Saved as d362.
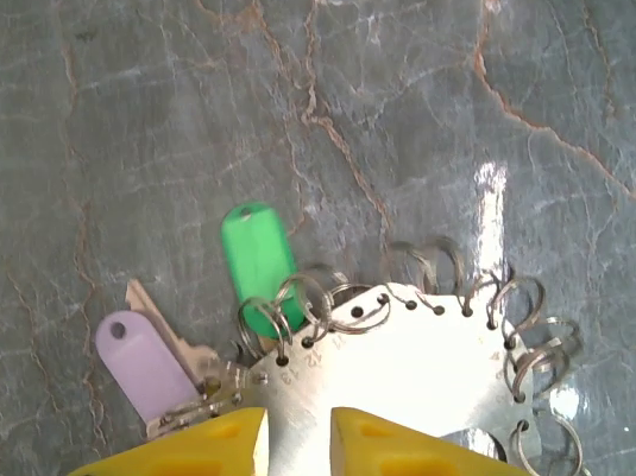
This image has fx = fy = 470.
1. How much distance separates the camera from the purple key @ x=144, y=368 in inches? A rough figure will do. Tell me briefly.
6 in, roughly.
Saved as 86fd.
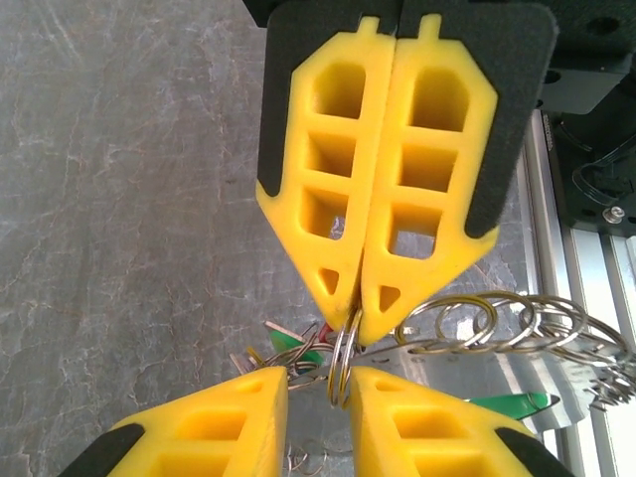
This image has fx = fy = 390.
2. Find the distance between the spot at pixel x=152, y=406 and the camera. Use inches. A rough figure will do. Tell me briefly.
Depth: 9 in.
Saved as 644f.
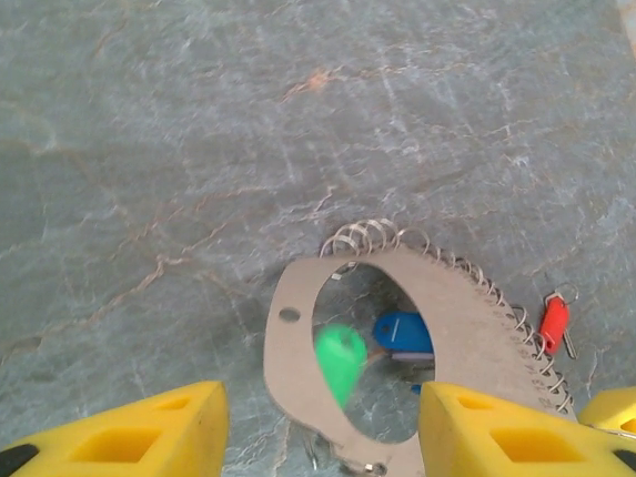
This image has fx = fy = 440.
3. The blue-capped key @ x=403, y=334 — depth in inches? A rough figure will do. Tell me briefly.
Roughly 9 in from the viewpoint.
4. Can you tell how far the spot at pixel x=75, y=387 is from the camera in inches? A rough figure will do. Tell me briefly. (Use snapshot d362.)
About 6 in from the camera.
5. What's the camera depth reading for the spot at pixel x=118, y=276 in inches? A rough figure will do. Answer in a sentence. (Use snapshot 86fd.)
It's about 10 in away.
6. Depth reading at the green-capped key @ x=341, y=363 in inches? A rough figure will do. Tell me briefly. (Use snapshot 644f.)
Depth: 7 in.
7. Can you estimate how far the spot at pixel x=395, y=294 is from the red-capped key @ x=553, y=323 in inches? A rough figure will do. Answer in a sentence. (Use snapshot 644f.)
That's roughly 6 in.
